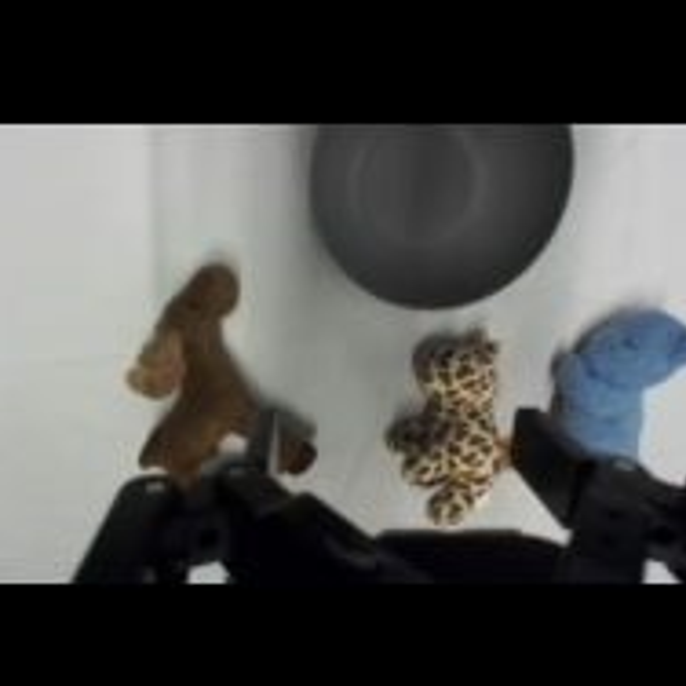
### Depth reading at the tan spotted plush toy seen at (x=446, y=425)? Use a full sentence.
The camera's distance to the tan spotted plush toy seen at (x=446, y=425) comes out to 367 mm.

### Where along the depth axis is the blue plush toy seen at (x=625, y=384), counting from the camera? Use a full sentence.
The blue plush toy seen at (x=625, y=384) sits 365 mm from the camera.

### Depth to the spot at (x=516, y=224), please. Use a full sentence.
Seen from the camera, the spot at (x=516, y=224) lies at a depth of 342 mm.

### If I'm looking through this camera, how far away is the bowl seen at (x=443, y=209)? Use a full sentence.
The depth of the bowl seen at (x=443, y=209) is 366 mm.

### Measure how far the tan spotted plush toy seen at (x=446, y=425) and the spot at (x=516, y=224) are from each other. Use a full sentence.
The actual distance between the tan spotted plush toy seen at (x=446, y=425) and the spot at (x=516, y=224) is close to 165 mm.

